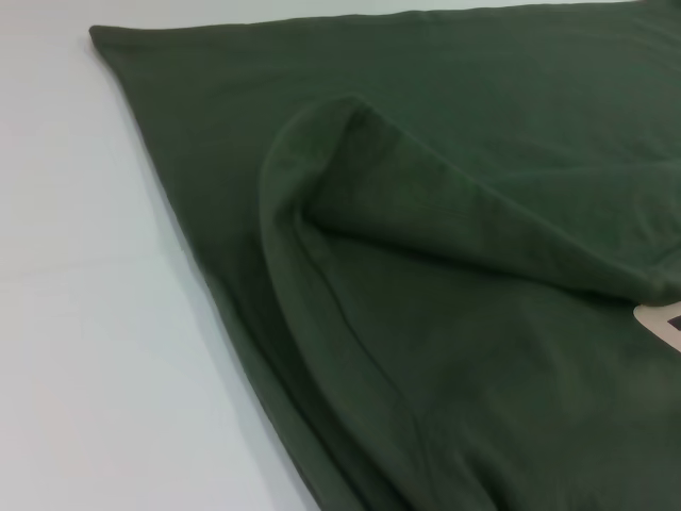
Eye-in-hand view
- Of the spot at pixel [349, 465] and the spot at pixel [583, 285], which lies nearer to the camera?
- The spot at pixel [349, 465], it seems.
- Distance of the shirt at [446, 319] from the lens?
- Approximately 0.274 meters.
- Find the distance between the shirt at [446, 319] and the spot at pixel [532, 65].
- Estimated: 0.265 meters.
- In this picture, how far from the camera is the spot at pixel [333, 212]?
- Roughly 0.304 meters from the viewpoint.
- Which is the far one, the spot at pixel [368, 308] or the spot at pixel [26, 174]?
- It would be the spot at pixel [26, 174].
